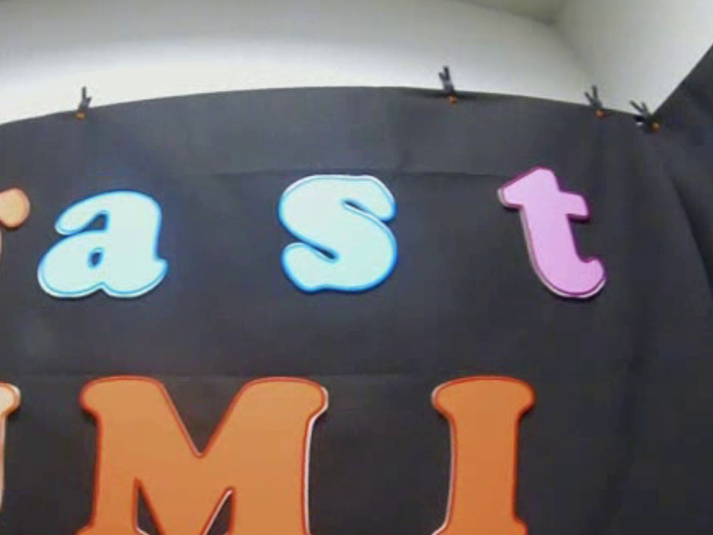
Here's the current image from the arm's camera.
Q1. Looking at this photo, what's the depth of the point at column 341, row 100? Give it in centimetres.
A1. 97.4 centimetres

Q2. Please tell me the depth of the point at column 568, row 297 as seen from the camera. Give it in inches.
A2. 32.7 inches

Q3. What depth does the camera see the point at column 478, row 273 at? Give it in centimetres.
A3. 83.1 centimetres

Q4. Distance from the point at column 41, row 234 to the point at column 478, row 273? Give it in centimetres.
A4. 73.1 centimetres

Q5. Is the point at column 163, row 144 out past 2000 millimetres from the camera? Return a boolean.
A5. false

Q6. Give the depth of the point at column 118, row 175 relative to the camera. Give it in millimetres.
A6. 869 millimetres

